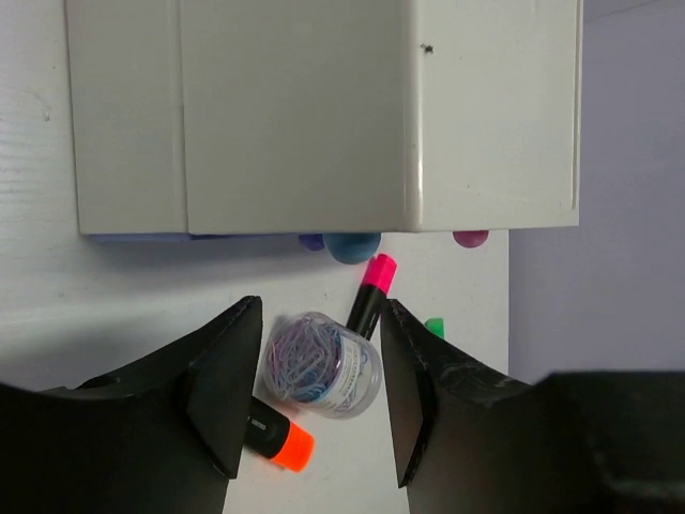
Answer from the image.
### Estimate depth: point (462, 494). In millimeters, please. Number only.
63

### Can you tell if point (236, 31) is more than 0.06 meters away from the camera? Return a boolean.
True

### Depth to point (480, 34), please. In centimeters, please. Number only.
12.5

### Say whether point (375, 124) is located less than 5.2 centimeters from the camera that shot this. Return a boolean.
False

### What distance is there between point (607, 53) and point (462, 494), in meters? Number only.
0.828

